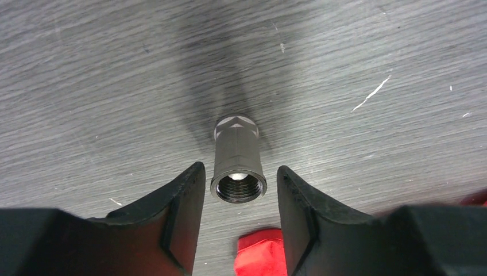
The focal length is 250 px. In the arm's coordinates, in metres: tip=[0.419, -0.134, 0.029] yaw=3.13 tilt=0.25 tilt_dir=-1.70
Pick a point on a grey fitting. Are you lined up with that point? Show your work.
Grey fitting: pixel (239, 184)
Spot straight below the gripper: (239, 156)
Error right in the picture: about 0.000 m
Error up in the picture: about 0.013 m (as if seen from straight overhead; perspective puts the point's pixel below the landing spot)
Picture right, in the arm's axes = (cos(yaw), sin(yaw)) = (cos(3.13), sin(3.13)) = (-1.000, 0.012)
Picture up, in the arm's axes = (-sin(yaw), cos(yaw)) = (-0.012, -1.000)
Move = error right * picture right + error up * picture up = 0.000 * (-1.000, 0.012) + 0.013 * (-0.012, -1.000) = (0.000, -0.013) m
New position = tip + move = (0.419, -0.134) + (0.000, -0.013) = (0.419, -0.147) m
Distance to move = sqrt(0.000^2 + (-0.013)^2) = 0.013 m
Lined up (within 0.02 m)? 0.013 < 0.02, so yes
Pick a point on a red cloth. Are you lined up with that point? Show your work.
Red cloth: pixel (261, 259)
Spot straight below the gripper: (239, 156)
Error right in the picture: about 0.017 m
Error up in the picture: about -0.104 m
Picture right, in the arm's axes = (cos(yaw), sin(yaw)) = (cos(3.13), sin(3.13)) = (-1.000, 0.012)
Picture up, in the arm's axes = (-sin(yaw), cos(yaw)) = (-0.012, -1.000)
Move = error right * picture right + error up * picture up = 0.017 * (-1.000, 0.012) + (-0.104) * (-0.012, -1.000) = (-0.016, 0.104) m
New position = tip + move = (0.419, -0.134) + (-0.016, 0.104) = (0.403, -0.030) m
Distance to move = sqrt((-0.016)^2 + 0.104^2) = 0.105 m
Lined up (within 0.02 m)? 0.105 >= 0.02, so no
